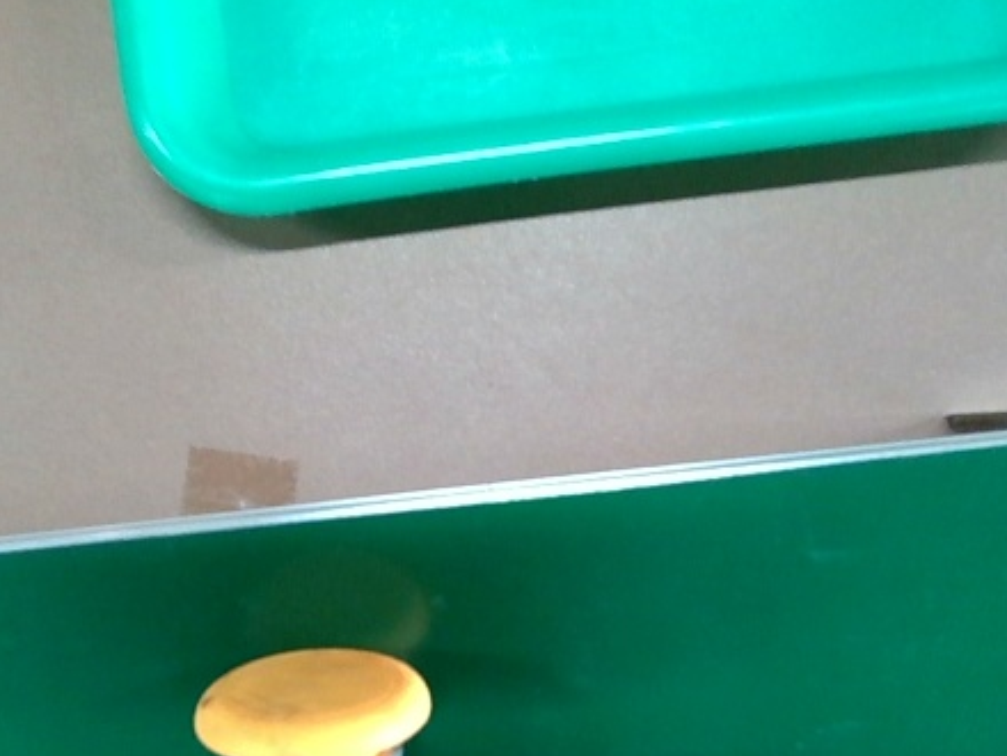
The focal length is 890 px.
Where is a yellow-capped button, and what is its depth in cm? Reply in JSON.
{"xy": [314, 722], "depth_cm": 13.7}
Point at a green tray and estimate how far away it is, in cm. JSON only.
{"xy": [614, 49], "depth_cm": 22.3}
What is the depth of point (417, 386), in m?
0.232
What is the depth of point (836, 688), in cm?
16.6
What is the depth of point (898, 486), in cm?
16.3
